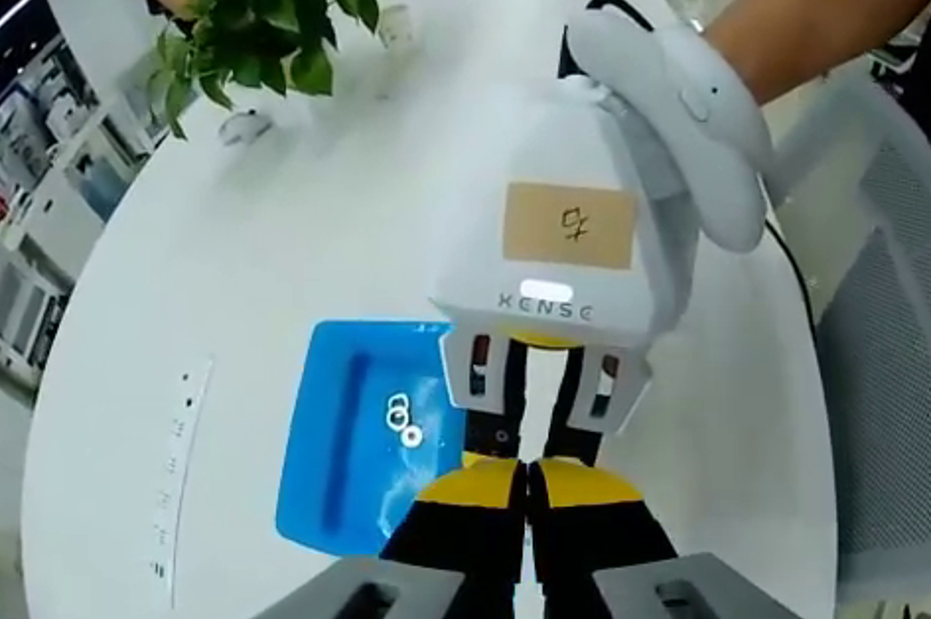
How long is the tan sticker, as best you can tell? -> 2.5 centimetres
When you look at this photo, can you tell me which of the two, the blue container or the tan sticker, is positioned farther away from the camera that took it? -> the blue container
What's the depth to the green plant? -> 33.9 centimetres
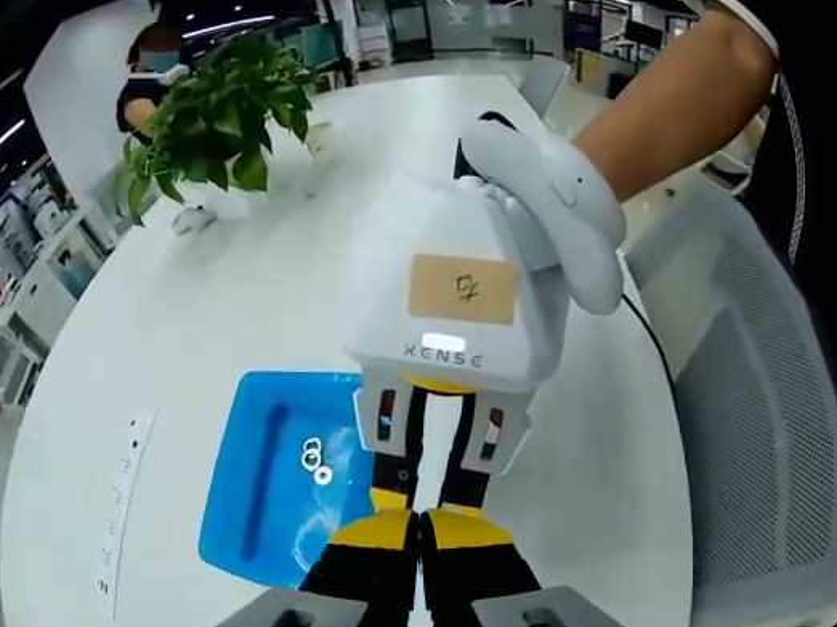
When you look at this photo, can you tell me which of the two, the green plant or the blue container, is positioned farther away from the camera that took it? -> the green plant
What's the depth to the tan sticker? -> 8.1 centimetres
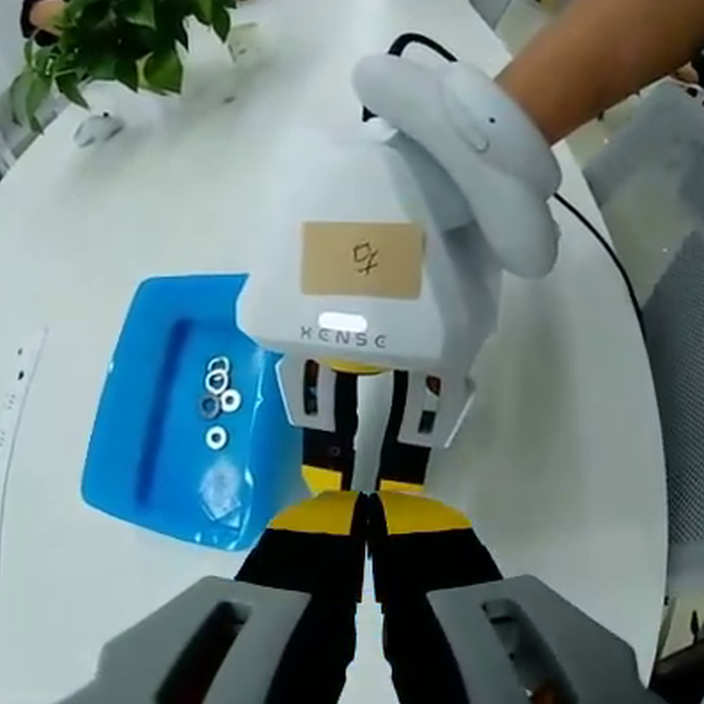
When you look at this photo, can you tell me which of the two, the tan sticker or the blue tray, is positioned farther away from the camera that took it? -> the blue tray
What's the depth to the leafy green plant? -> 35.0 centimetres
